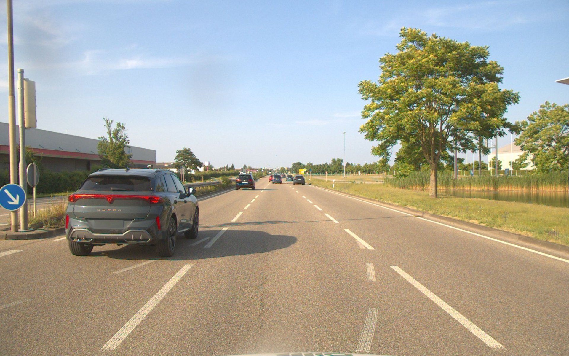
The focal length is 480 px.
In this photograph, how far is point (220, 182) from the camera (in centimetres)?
4986

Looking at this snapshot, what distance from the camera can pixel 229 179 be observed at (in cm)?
5352

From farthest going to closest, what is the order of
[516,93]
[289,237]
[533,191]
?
[533,191] > [516,93] > [289,237]

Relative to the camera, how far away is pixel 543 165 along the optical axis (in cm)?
6287

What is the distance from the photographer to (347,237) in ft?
40.3

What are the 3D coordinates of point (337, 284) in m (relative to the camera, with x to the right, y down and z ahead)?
(0.68, 1.48, 6.83)

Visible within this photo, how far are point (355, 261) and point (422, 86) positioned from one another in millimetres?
27615

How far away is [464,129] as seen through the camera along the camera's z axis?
32286mm

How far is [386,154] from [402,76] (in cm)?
602

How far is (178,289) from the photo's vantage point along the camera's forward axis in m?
6.41

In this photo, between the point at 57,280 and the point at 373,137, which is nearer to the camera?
the point at 57,280

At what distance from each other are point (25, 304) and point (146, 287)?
1.49 m

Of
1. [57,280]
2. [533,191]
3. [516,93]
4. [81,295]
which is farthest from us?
[533,191]

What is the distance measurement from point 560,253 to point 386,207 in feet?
47.5

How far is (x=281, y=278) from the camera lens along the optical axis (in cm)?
727

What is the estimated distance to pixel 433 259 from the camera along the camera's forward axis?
30.0 ft

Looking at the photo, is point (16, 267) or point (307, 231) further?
point (307, 231)

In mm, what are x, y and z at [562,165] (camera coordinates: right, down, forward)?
(36827, -1278, 64363)

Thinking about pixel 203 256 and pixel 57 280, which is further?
pixel 203 256

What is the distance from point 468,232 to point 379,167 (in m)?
25.9

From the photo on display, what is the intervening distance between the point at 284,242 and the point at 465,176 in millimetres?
58931

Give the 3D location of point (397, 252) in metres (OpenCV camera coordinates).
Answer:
(2.22, 1.52, 9.81)

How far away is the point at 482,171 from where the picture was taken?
2423 inches
